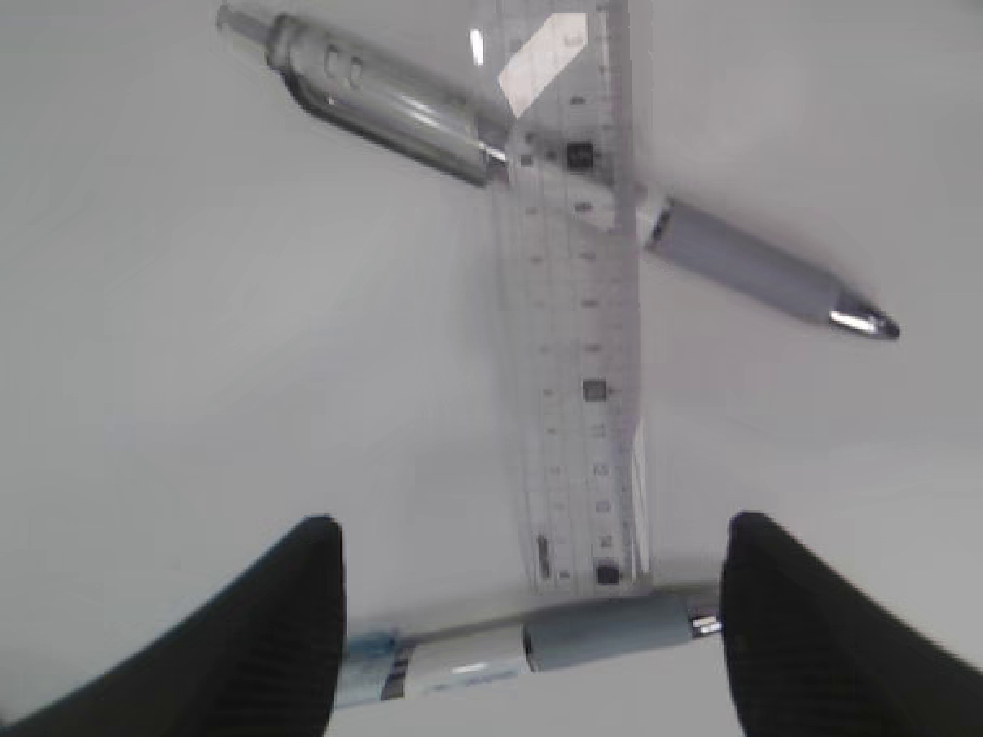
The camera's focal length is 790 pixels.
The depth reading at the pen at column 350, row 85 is 6.0 inches.
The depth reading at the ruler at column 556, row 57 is 5.9 inches.
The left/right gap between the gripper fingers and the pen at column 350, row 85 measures 1.4 inches left.
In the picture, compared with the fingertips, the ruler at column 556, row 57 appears higher.
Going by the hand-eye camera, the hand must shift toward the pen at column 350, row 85 up.
